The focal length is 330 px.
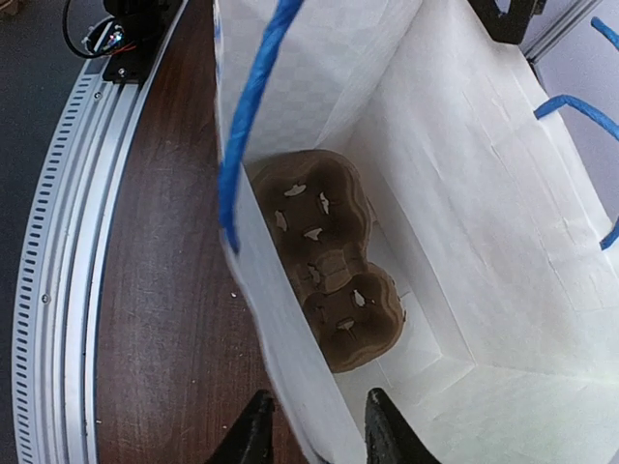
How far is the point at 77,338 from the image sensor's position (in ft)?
0.961

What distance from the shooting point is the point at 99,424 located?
274 millimetres

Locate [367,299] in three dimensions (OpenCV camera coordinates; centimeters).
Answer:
(5.4, 7.0, 32.6)

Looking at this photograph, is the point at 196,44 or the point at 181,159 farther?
the point at 196,44

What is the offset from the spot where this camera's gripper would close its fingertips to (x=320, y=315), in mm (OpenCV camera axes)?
(5, 33, 236)

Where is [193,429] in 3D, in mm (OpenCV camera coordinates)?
(-132, 219, 297)

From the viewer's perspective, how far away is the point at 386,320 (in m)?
0.306

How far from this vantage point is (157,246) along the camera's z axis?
0.337 m

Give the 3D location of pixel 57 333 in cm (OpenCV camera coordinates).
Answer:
(-29.9, 12.0, 28.7)

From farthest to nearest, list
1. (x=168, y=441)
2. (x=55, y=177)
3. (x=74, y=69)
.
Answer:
(x=74, y=69)
(x=55, y=177)
(x=168, y=441)

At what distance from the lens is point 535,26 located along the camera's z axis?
0.508 m

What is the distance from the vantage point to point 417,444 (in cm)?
6.1

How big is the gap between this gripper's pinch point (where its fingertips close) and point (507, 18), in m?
0.166

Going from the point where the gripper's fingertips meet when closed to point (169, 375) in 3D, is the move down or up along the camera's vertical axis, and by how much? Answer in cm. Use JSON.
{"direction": "down", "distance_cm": 10.3}

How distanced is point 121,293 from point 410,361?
337mm

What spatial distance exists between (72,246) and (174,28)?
349 millimetres

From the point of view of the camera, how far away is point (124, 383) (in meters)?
0.294

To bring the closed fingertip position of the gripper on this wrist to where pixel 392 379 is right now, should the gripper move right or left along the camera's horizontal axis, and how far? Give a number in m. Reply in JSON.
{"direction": "right", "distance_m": 0.087}

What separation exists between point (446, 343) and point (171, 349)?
0.304m

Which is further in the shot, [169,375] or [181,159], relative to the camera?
[181,159]

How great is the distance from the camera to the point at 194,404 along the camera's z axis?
1.001ft

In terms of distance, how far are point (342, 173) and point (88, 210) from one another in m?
0.299

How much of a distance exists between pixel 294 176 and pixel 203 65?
25.5 cm

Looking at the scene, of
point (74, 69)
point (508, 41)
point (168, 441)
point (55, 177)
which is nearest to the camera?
point (508, 41)

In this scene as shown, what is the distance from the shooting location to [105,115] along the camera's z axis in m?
0.357

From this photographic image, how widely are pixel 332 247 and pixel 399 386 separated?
0.598 ft

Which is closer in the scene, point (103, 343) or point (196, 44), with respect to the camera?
point (103, 343)
